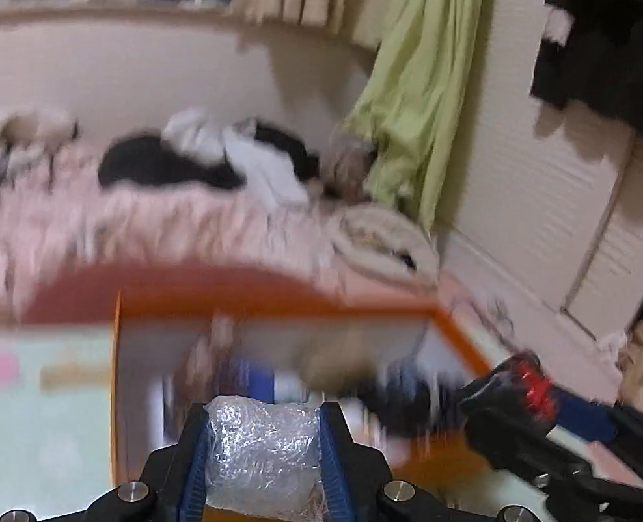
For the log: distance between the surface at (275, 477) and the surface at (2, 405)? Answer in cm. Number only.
21.0
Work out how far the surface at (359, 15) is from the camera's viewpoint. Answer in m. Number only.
1.242
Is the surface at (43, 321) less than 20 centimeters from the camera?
No
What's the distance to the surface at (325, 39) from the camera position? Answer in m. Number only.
1.294
